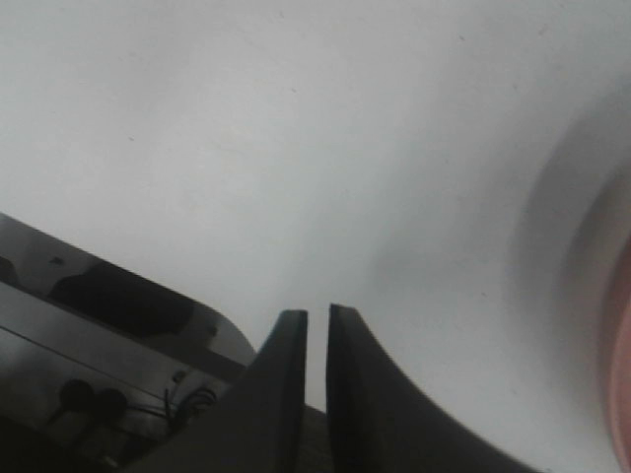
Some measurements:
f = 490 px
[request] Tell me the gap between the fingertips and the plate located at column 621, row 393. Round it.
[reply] 16 cm
